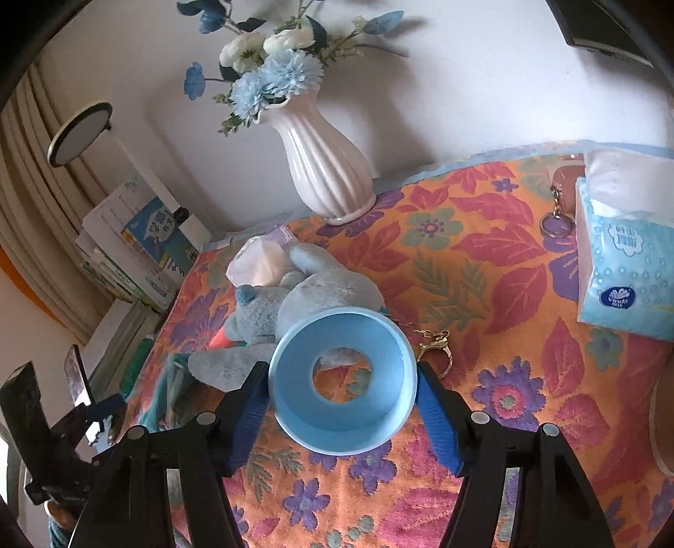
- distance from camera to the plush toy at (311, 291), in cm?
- 14.8 cm
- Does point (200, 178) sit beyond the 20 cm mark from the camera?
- yes
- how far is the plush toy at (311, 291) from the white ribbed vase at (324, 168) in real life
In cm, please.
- 17.4 cm
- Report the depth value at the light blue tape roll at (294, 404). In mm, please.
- 110 mm
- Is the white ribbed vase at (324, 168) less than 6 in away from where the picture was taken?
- no
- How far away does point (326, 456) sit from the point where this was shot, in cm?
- 13.1 cm
